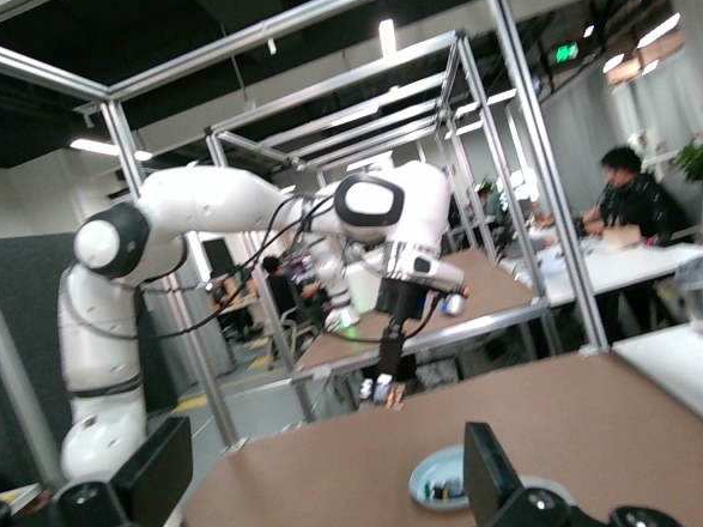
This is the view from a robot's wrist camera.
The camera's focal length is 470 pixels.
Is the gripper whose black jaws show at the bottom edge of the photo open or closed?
The gripper is open, with its jaws wide apart.
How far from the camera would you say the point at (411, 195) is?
71.6 cm
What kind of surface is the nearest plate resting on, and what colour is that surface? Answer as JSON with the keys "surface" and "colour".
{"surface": "table", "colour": "brown"}
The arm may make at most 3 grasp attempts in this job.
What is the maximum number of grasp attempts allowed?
3 attempts
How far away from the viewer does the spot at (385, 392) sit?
73.0 cm
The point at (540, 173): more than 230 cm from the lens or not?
No
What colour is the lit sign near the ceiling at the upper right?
The lit sign is green.
